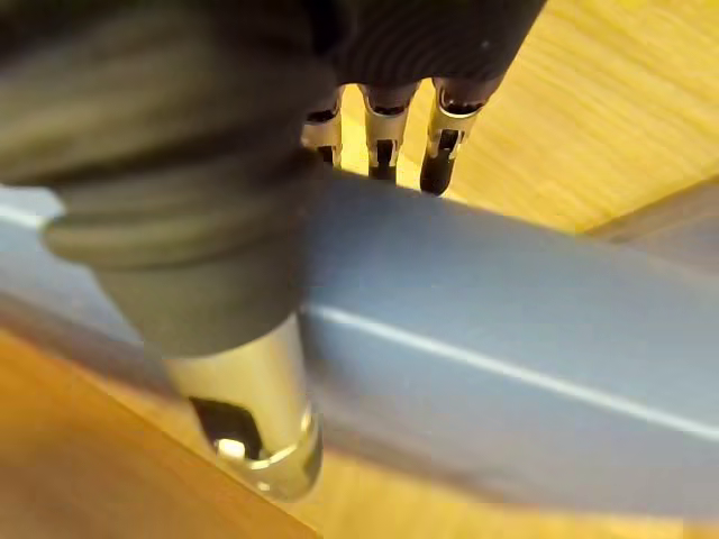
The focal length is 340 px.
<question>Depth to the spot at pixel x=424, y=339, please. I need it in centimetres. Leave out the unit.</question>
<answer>7.9</answer>
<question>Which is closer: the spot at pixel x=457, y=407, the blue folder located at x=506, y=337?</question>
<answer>blue folder located at x=506, y=337</answer>
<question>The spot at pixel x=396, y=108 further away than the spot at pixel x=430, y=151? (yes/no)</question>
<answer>no</answer>
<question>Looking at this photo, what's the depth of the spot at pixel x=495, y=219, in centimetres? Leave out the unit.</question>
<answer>9.8</answer>
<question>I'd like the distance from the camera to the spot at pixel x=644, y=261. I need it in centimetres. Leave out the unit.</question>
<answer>9.6</answer>
